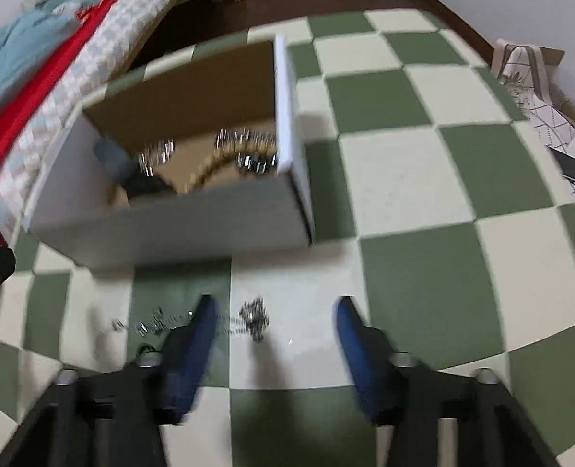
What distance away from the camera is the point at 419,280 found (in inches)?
5.91

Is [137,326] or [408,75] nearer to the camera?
[137,326]

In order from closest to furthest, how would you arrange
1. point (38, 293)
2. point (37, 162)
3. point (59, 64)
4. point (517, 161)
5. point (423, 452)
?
point (423, 452), point (517, 161), point (38, 293), point (37, 162), point (59, 64)

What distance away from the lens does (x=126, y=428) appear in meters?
0.049

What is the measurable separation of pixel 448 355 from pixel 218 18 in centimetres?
195.8

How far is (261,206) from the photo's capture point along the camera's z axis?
131 millimetres

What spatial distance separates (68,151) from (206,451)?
0.233m

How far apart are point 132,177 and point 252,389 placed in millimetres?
151

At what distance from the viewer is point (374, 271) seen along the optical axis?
0.519 feet

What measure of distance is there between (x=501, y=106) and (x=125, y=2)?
1.080m

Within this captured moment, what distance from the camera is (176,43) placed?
1.374 metres

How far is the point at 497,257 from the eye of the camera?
0.471 ft

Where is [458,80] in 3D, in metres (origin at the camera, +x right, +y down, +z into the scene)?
(0.158, -0.138, 0.211)

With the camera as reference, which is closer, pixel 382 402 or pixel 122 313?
pixel 382 402

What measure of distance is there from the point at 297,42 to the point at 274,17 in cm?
135.4

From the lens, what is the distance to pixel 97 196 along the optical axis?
0.213 metres

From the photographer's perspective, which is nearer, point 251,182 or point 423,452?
point 423,452

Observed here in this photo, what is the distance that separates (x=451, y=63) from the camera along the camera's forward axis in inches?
8.79

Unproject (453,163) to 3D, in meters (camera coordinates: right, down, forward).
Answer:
(0.114, -0.047, 0.177)

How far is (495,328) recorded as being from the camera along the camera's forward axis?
127mm

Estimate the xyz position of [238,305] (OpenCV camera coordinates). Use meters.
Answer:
(-0.028, 0.041, 0.166)

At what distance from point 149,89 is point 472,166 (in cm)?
24.3

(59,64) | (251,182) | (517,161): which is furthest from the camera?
(59,64)
